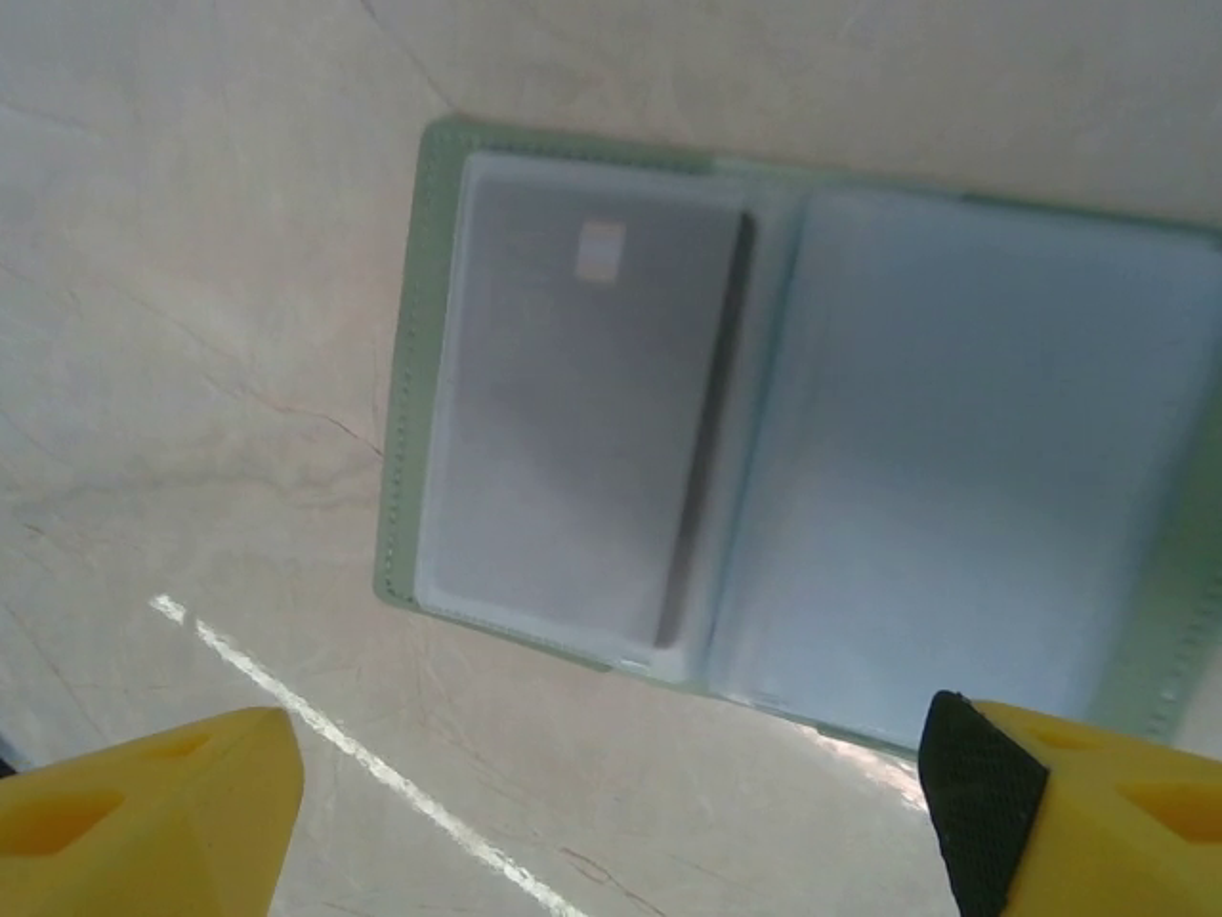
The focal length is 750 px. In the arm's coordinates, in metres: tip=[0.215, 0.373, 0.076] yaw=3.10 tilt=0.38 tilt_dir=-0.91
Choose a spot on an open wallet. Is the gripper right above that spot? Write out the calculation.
Open wallet: pixel (407, 381)
Going straight down, the gripper lands at: (687, 588)
Offset right in the image ≈ -0.064 m
Offset up in the image ≈ 0.040 m
Image right, in the arm's axes = (cos(yaw), sin(yaw)) = (cos(3.10), sin(3.10)) = (-0.999, 0.042)
Image up, in the arm's axes = (-sin(yaw), cos(yaw)) = (-0.042, -0.999)
Move = offset right × image right + offset up × image up = -0.064 × (-0.999, 0.042) + 0.040 × (-0.042, -0.999) = (0.062, -0.043) m
Target = tip + move = (0.215, 0.373) + (0.062, -0.043) = (0.277, 0.330) m
Distance to move = √(0.062² + (-0.043)²) = 0.075 m
Lined up (within 0.02 m)? 0.075 ≥ 0.02, so no
